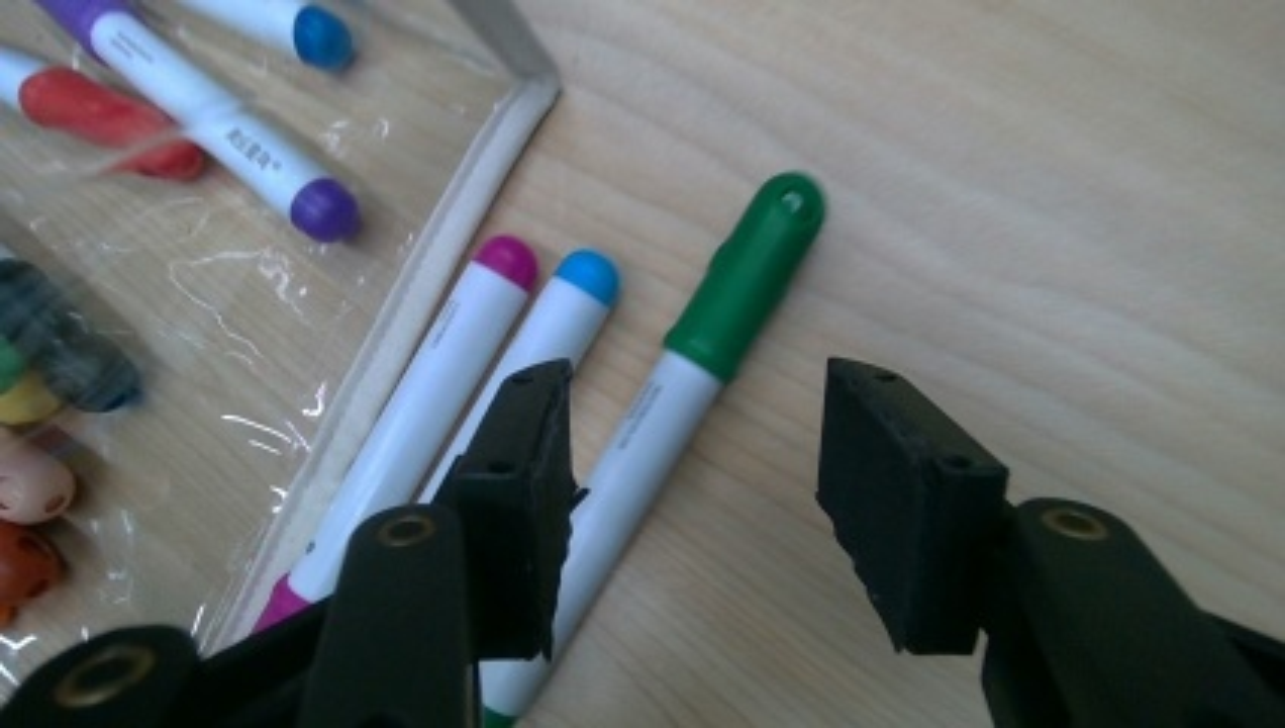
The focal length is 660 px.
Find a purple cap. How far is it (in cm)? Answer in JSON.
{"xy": [322, 207], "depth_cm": 15.2}
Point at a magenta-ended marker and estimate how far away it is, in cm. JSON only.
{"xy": [480, 310], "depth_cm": 14.4}
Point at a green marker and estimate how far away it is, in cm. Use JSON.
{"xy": [756, 262], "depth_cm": 13.8}
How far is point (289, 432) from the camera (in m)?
0.16
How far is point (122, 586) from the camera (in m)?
0.16
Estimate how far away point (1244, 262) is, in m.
0.14
